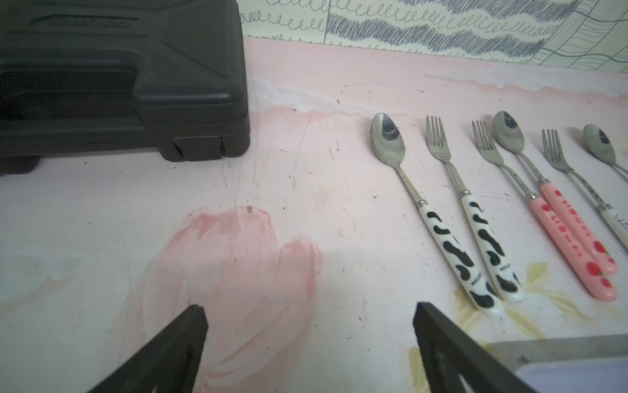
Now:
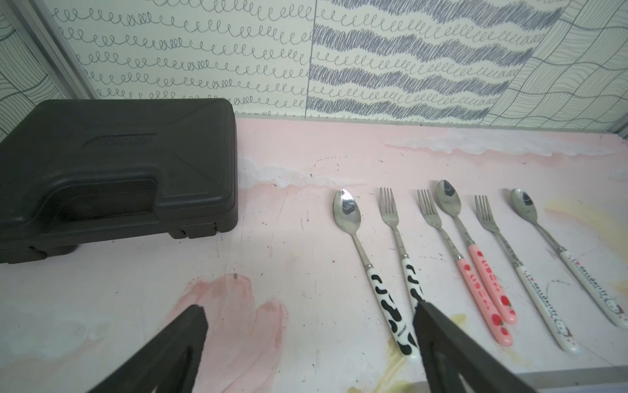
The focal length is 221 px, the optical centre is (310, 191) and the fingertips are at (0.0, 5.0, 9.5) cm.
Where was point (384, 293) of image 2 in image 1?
[446, 233]
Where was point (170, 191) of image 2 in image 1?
[156, 80]
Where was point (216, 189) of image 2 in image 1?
[221, 82]
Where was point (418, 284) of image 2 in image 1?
[487, 225]
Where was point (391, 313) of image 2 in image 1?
[459, 257]
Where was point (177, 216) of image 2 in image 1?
[167, 119]
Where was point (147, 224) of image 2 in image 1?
[125, 130]
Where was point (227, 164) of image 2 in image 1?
[233, 55]
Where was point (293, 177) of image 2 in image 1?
[316, 102]
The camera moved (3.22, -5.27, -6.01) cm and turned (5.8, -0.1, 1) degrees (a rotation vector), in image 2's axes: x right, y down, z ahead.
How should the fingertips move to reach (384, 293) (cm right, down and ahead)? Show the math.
Same point in image 1: (446, 233)
Lens distortion: small
With the camera's turn undone = (446, 233) rotated by (-5.8, 0.1, -1) degrees = (451, 254)
Shift in x = 451 - 384 = 67 px
Pixels from centre = 451 - 310 = 141 px
Depth = (focal length * move right - pixels from centre * move ahead) / shift = (221 * 3.22 - 141 * (-6.01)) / 67 = (711.62 - (-847.41)) / 67 = 1559.03 / 67 = 23.3 cm
Right of the camera: about 7.8 cm
Down from the camera: about 10.0 cm
From the fingertips = (right, down, depth) - fingertips = (7.8, 10.0, 23.3) - (0.0, 5.0, 9.5) = (7.8, 5.0, 13.8) cm
Between the fingers? no
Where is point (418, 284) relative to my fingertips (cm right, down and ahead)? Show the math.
Same point in image 1: (487, 225)
Lens distortion: small
With the camera's turn undone = (487, 225) rotated by (-5.8, 0.1, -1) degrees = (492, 245)
Shift in x = 492 - 418 = 74 px
Pixels from centre = 492 - 310 = 182 px
Depth = (focal length * move right - pixels from centre * move ahead) / shift = (221 * 3.22 - 182 * (-6.01)) / 74 = (711.62 - (-1093.82)) / 74 = 1805.44 / 74 = 24.4 cm
Right of the camera: about 11.8 cm
Down from the camera: about 9.6 cm
From the fingertips = (right, down, depth) - fingertips = (11.8, 9.6, 24.4) - (0.0, 5.0, 9.5) = (11.8, 4.6, 14.9) cm
Between the fingers? no
